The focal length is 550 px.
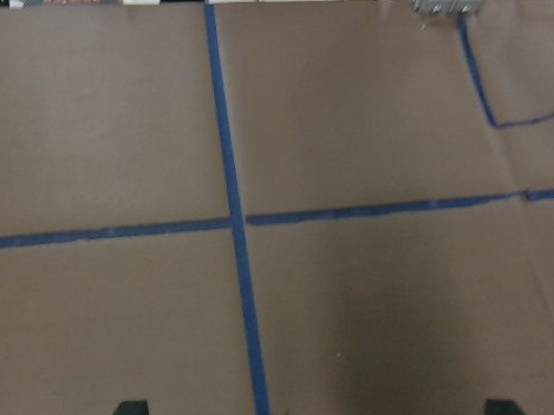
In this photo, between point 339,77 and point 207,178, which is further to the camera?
point 339,77

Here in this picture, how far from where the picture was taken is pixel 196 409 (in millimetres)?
381

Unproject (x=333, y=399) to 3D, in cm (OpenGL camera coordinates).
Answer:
(4.1, -13.8, -39.3)

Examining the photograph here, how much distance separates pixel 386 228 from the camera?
45.2 centimetres

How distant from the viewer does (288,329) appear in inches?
16.12

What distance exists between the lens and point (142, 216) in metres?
0.434

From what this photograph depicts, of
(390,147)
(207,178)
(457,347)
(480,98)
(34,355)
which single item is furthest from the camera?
(480,98)

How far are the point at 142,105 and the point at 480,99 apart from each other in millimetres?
311

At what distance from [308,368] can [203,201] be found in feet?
0.509

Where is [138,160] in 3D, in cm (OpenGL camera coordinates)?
(-11.4, 3.8, -45.3)

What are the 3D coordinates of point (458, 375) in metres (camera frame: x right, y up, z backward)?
(0.136, -0.126, -0.409)

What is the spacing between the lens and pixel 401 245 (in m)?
0.447

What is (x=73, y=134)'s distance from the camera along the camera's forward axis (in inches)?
17.98

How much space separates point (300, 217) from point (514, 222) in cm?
18.4

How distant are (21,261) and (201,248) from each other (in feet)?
0.437

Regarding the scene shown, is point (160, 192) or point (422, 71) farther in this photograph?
point (422, 71)

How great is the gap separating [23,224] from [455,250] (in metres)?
0.344

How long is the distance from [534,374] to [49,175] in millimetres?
410

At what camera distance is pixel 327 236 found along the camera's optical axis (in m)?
0.443

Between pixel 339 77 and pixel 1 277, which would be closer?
pixel 1 277

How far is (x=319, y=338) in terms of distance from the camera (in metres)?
0.409

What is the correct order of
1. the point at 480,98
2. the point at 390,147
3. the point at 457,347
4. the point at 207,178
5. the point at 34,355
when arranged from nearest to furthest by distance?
the point at 34,355
the point at 457,347
the point at 207,178
the point at 390,147
the point at 480,98

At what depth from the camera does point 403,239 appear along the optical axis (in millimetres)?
449
